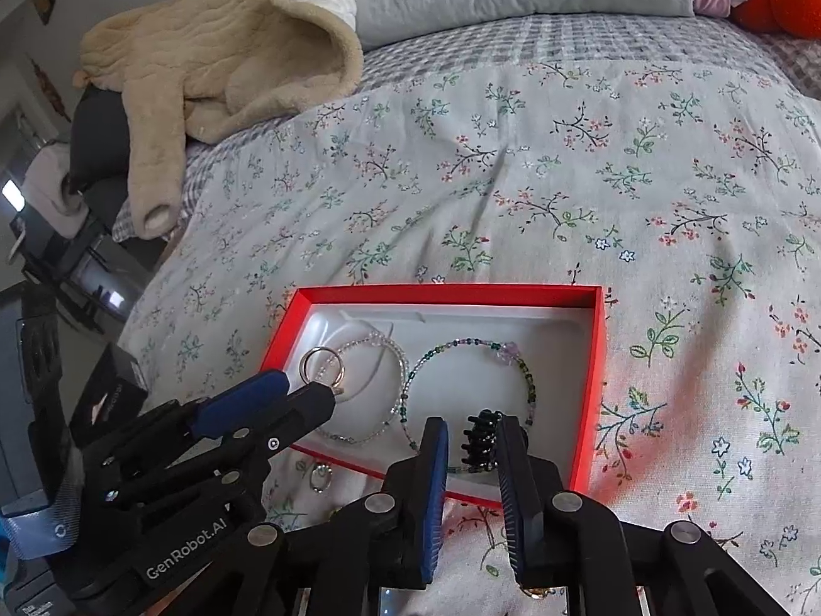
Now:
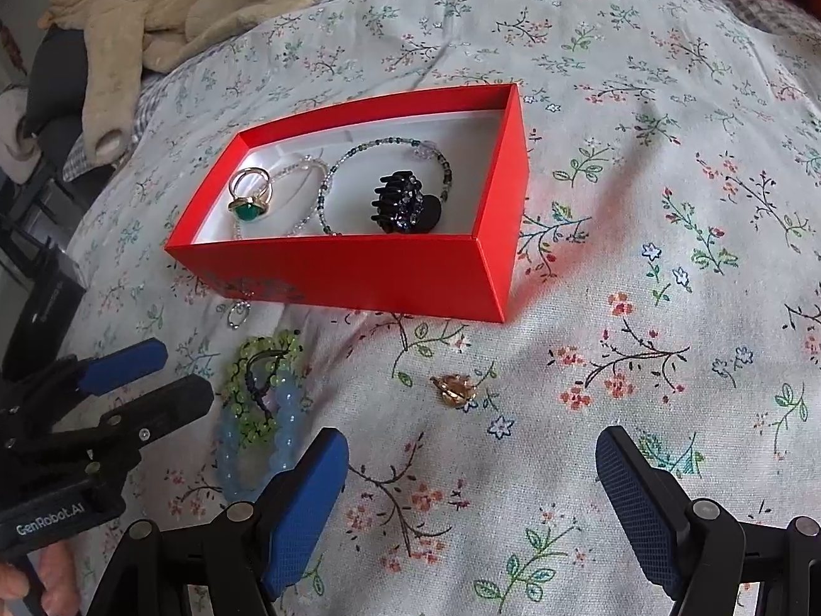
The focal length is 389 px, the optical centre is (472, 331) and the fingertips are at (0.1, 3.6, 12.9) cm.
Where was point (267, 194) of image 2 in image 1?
[341, 378]
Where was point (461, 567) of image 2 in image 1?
out of view
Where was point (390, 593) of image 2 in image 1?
out of view
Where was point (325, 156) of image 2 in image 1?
[397, 335]
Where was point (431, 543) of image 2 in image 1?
out of view
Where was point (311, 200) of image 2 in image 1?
[389, 397]
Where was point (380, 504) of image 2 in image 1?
out of view
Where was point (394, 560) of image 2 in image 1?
out of view
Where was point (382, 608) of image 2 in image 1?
out of view
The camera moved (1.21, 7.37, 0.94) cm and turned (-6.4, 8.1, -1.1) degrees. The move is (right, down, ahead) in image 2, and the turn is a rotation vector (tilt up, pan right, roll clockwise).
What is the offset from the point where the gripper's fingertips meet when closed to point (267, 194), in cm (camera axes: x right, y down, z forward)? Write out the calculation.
Match in image 1: (341, 378)
Lens distortion: too large to triangulate
Estimated depth ≈ 18.1 cm
Right of the camera ≈ -11.2 cm
Down from the camera ≈ -7.5 cm
Offset = (right, down, depth) − fingertips = (-11.2, -7.5, 18.1) − (0.1, 3.6, 12.9) = (-11.3, -11.1, 5.2) cm
Is that point where the fingertips would close? no
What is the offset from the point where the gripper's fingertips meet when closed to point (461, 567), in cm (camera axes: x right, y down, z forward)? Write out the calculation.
Match in image 1: out of view, so can't triangulate
Estimated depth ≈ 12.0 cm
Right of the camera ≈ -0.4 cm
Down from the camera ≈ 8.4 cm
Offset = (right, down, depth) − fingertips = (-0.4, 8.4, 12.0) − (0.1, 3.6, 12.9) = (-0.5, 4.8, -0.9) cm
Is that point where the fingertips would close? no
